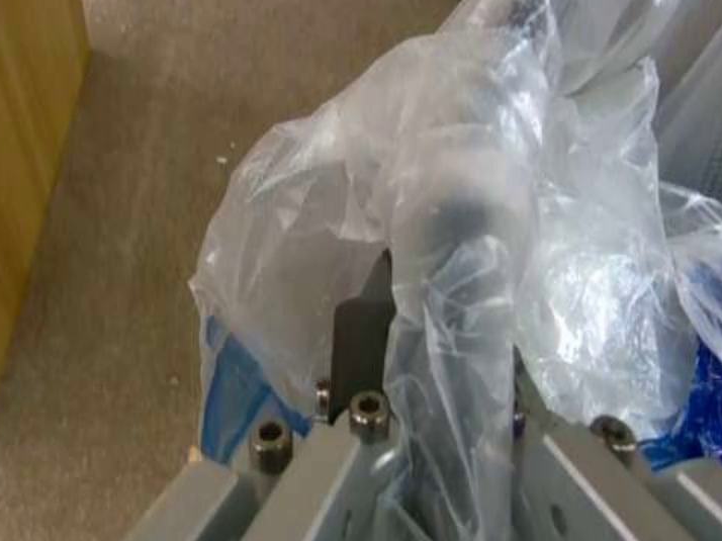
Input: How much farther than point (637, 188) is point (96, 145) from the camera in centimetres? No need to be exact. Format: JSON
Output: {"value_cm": 39}
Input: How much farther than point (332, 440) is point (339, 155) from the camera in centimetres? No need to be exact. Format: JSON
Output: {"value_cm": 5}
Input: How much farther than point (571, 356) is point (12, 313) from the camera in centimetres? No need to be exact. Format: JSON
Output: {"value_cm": 30}
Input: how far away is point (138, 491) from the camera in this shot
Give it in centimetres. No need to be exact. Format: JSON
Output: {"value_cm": 42}
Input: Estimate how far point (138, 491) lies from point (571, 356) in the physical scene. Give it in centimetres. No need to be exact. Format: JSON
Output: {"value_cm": 39}
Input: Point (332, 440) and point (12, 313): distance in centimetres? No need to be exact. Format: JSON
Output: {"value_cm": 48}
